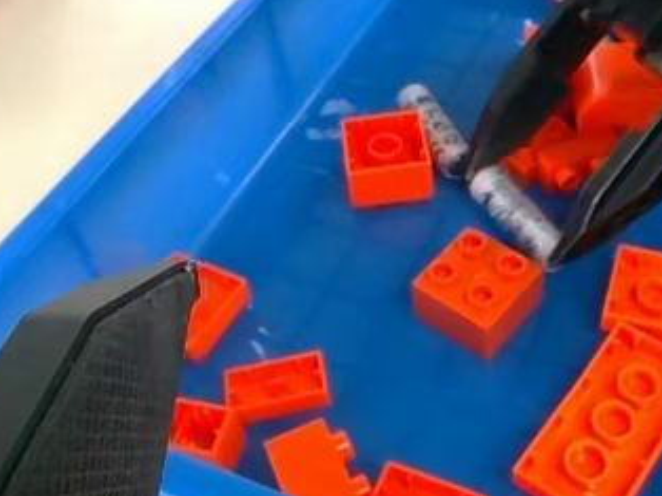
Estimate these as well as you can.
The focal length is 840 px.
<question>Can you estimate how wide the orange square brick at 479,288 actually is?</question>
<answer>It measures about 3.3 cm.</answer>
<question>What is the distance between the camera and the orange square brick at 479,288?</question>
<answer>Close to 25.2 cm.</answer>
